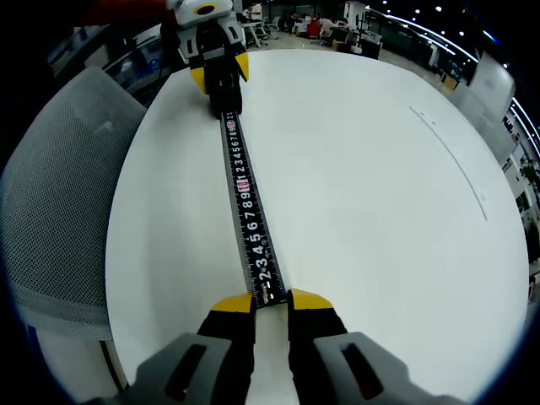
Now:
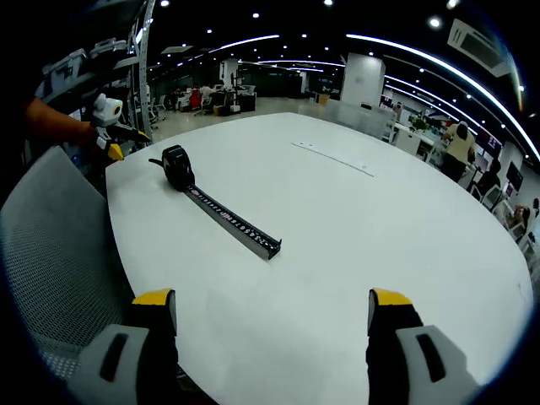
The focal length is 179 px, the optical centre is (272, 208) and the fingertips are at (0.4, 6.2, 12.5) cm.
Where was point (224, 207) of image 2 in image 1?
[251, 169]
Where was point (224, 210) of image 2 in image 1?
[247, 173]
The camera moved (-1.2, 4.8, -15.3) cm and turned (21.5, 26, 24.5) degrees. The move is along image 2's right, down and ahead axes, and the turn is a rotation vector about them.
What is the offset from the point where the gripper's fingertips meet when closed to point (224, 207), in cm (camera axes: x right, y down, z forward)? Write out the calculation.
Same point in image 1: (251, 169)
Lens distortion: small
Without the rotation = (251, 169) rotated by (-21.5, -26, -24.5) degrees = (156, 270)
Shift in x = 156 - 224 = -68 px
Pixels from centre = 156 - 272 = -116 px
Depth = (focal length · move right - pixels from centre · move ahead) / shift = (179 · (-1.2) - (-116) · (-15.3)) / (-68) = (-214.8 - 1774.8) / (-68) = -1989.6 / (-68) = 29.3 cm
Right of the camera ≈ -8.1 cm
Down from the camera ≈ -0.1 cm
Offset = (right, down, depth) - fingertips = (-8.1, -0.1, 29.3) - (0.4, 6.2, 12.5) = (-8.5, -6.3, 16.8) cm
If I closed now, would that point be between the fingertips? no
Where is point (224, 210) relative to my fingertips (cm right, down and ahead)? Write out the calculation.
Same point in image 1: (247, 173)
Lens distortion: small
Without the rotation = (247, 173) rotated by (-21.5, -26, -24.5) degrees = (152, 277)
Shift in x = 152 - 224 = -72 px
Pixels from centre = 152 - 272 = -120 px
Depth = (focal length · move right - pixels from centre · move ahead) / shift = (179 · (-1.2) - (-120) · (-15.3)) / (-72) = (-214.8 - 1836) / (-72) = -2050.8 / (-72) = 28.5 cm
Right of the camera ≈ -8.0 cm
Down from the camera ≈ 0.3 cm
Offset = (right, down, depth) - fingertips = (-8.0, 0.3, 28.5) - (0.4, 6.2, 12.5) = (-8.4, -5.9, 16.0) cm
If I closed now, would that point be between the fingertips? no
